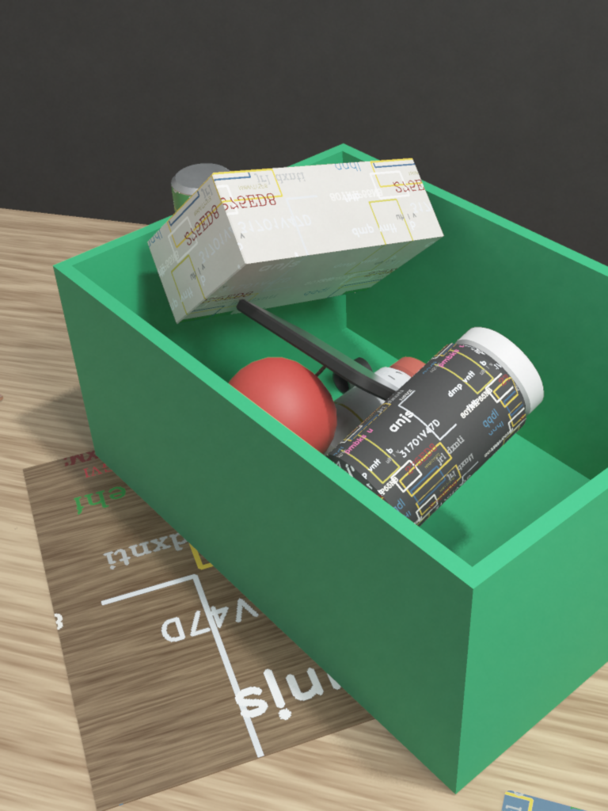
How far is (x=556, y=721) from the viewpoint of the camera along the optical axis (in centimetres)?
61.1

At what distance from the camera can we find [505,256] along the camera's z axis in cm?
72.6

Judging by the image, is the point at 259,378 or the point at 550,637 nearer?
the point at 550,637

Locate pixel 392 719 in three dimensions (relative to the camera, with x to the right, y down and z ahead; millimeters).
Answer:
(50, 179, 599)

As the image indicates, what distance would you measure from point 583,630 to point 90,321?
0.363 m

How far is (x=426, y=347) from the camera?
0.843m

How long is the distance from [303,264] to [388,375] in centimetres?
9.6

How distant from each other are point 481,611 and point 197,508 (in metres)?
0.256

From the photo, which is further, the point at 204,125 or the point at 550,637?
the point at 204,125

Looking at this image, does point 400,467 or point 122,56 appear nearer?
point 400,467

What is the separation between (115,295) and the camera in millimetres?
737

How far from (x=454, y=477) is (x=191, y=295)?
22.0 centimetres

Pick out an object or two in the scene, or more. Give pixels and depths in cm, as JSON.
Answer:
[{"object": "phone", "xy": [320, 352], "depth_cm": 62.7}]

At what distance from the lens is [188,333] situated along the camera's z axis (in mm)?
801

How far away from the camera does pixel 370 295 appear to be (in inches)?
34.36

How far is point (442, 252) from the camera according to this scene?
77.6 centimetres

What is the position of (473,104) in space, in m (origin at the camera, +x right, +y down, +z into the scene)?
(0.179, -0.319, 1.116)

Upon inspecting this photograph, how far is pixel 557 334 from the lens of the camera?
720 mm
